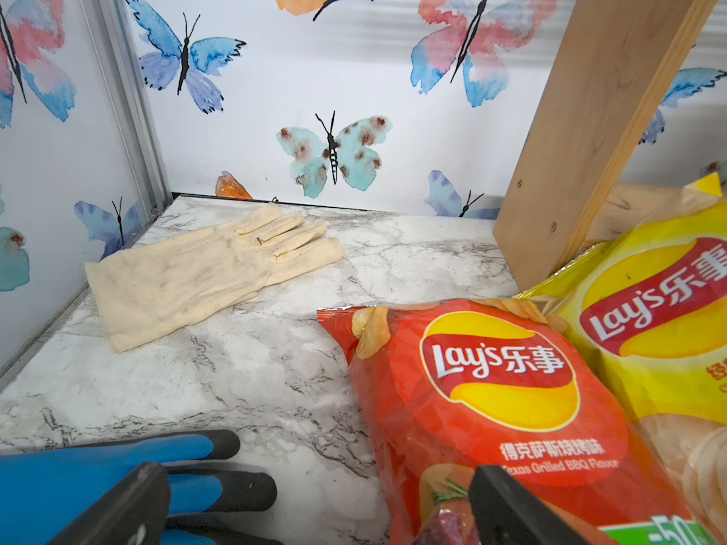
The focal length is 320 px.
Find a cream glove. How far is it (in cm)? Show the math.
Position in the image: (164, 284)
Edges: (99, 309), (325, 224)
Size in pixels = sqrt((325 - 99)**2 + (309 - 224)**2) = 241 px
Actual size ~ 23.7 cm
Distance = focal length * actual size / size in pixels = 320 * 23.7 / 241 = 31.5 cm
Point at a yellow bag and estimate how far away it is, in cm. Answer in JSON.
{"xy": [662, 304], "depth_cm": 18.7}
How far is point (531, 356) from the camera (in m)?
0.17
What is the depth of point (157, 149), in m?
0.47
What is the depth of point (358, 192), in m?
0.47
